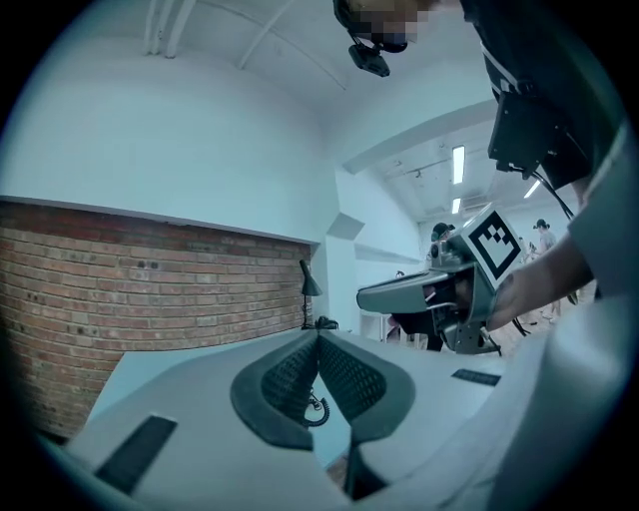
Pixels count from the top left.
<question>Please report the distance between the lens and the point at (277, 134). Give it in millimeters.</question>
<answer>About 1039 millimeters.</answer>
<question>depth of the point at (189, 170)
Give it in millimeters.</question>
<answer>About 584 millimeters.</answer>
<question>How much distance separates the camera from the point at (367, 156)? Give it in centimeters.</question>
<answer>About 117.8 centimeters.</answer>
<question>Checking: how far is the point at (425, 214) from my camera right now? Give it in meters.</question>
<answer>About 4.678 meters.</answer>
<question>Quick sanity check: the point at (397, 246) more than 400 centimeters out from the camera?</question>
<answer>No.</answer>
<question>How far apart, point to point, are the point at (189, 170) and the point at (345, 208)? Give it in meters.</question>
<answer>About 1.068 meters.</answer>
